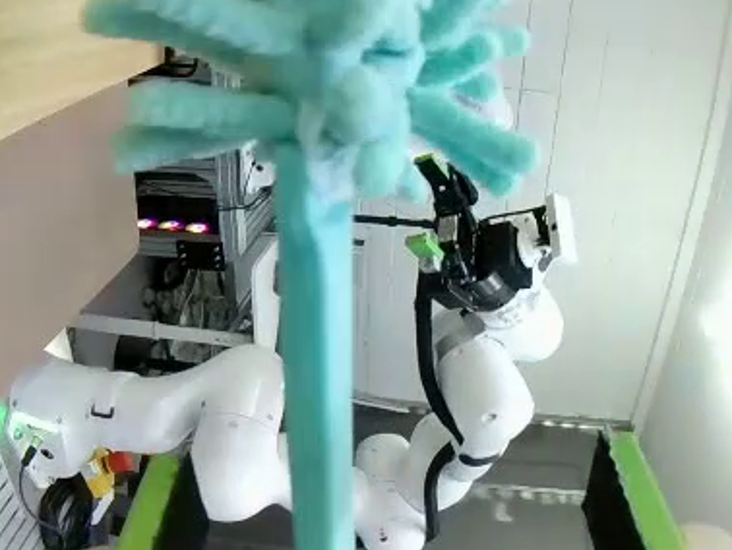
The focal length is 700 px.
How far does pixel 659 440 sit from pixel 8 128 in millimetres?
3947

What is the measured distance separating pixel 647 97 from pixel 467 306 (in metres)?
2.891

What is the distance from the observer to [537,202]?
3547mm

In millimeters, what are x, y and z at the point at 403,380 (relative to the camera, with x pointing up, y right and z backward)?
(-617, 219, -4082)

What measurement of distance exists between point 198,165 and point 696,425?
2.610m

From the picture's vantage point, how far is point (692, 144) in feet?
10.600

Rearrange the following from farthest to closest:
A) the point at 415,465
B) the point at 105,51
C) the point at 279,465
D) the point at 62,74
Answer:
the point at 415,465, the point at 279,465, the point at 105,51, the point at 62,74

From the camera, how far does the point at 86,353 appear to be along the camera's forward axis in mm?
2586

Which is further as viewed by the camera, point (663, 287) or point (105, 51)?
point (663, 287)

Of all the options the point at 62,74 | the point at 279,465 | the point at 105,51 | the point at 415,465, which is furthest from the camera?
the point at 415,465

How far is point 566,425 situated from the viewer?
13.631 feet

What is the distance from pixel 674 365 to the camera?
139.65 inches

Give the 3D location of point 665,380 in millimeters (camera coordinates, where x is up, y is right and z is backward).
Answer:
(-592, 1677, -3681)

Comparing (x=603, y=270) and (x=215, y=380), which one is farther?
(x=603, y=270)

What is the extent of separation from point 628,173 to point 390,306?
1441 millimetres

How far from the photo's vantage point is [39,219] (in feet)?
2.483

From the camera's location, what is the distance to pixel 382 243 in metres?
3.566

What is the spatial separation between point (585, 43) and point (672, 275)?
4.470ft

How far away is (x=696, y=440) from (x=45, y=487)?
2.979m

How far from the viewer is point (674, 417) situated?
3.410 metres

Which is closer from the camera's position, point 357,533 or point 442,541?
point 357,533

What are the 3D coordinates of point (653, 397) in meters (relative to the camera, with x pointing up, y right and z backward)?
(-0.716, 1.670, -3.824)

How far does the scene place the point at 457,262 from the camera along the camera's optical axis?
2.328ft
